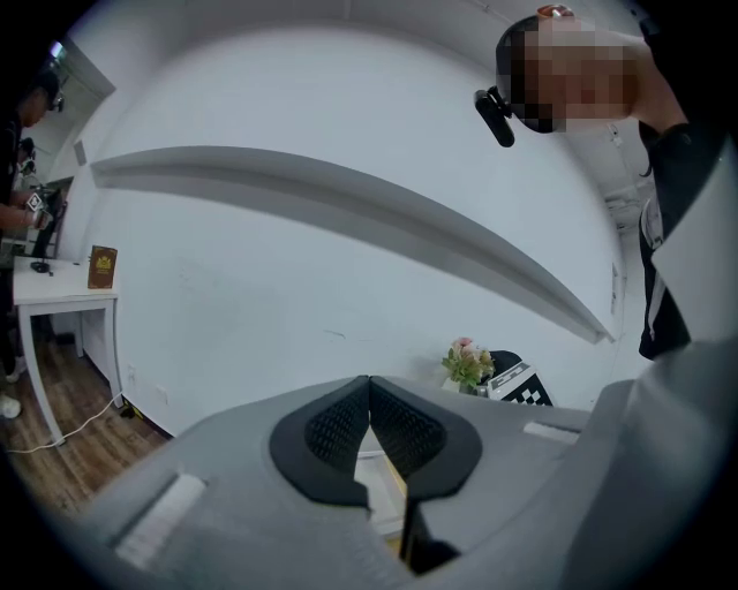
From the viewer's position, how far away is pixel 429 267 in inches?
26.76

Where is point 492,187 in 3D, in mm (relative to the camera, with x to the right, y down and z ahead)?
(497, -436, 554)

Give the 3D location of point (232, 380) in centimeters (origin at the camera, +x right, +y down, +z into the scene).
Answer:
(-55.1, 34.7, 54.5)

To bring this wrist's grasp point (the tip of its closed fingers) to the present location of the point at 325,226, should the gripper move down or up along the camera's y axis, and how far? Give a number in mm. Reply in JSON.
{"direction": "up", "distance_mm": 305}

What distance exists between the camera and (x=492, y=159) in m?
0.563

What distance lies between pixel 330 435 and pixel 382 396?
3.5cm

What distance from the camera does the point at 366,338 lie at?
0.635 m

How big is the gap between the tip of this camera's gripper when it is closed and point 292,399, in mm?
58

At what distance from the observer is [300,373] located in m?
0.592

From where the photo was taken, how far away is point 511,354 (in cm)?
69.5

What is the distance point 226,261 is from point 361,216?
0.547m

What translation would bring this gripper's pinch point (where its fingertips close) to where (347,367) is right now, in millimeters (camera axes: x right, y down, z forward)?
(-93, 221, 512)

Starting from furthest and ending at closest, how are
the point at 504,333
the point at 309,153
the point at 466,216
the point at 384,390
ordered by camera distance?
the point at 504,333 → the point at 466,216 → the point at 309,153 → the point at 384,390

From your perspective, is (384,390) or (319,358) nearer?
(384,390)

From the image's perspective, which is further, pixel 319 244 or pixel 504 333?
pixel 504 333

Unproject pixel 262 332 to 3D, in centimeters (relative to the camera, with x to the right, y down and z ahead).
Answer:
(-39.5, 14.0, 57.0)

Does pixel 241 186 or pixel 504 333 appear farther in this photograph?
pixel 504 333

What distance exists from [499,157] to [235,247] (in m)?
1.208

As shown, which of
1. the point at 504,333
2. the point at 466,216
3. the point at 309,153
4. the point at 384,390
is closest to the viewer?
the point at 384,390

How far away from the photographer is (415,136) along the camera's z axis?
495mm

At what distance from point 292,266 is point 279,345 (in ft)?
0.952

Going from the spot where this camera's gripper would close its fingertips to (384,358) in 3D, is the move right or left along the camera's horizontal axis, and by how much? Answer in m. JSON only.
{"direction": "right", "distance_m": 0.047}

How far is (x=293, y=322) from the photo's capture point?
590 millimetres

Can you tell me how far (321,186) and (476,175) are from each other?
23.92 inches

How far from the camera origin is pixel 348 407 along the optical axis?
85 millimetres

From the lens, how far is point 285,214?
0.582 m

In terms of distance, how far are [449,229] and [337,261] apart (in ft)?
1.532
